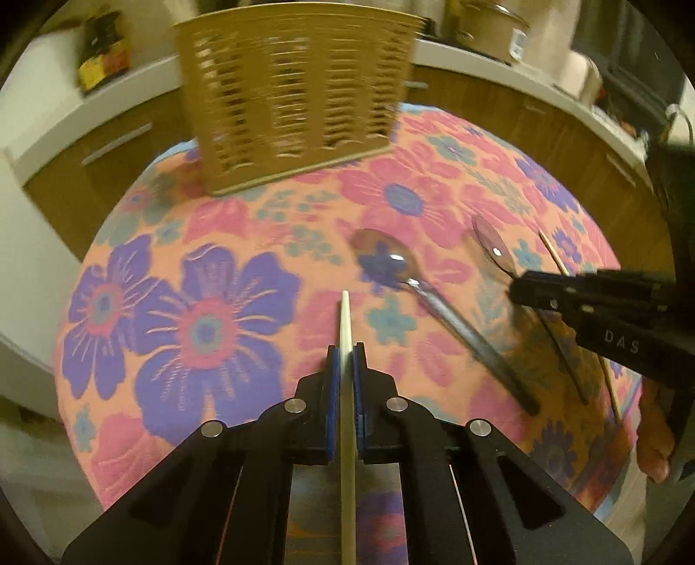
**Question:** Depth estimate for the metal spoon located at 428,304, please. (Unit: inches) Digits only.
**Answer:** 6.1

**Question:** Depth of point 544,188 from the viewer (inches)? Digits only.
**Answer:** 10.2

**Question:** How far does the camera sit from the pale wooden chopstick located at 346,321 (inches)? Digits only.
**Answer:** 5.5

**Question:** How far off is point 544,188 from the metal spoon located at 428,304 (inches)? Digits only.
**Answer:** 10.6

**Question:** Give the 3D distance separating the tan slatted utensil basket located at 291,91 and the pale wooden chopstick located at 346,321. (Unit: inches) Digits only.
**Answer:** 6.2

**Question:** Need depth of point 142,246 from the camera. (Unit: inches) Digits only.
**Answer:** 6.2

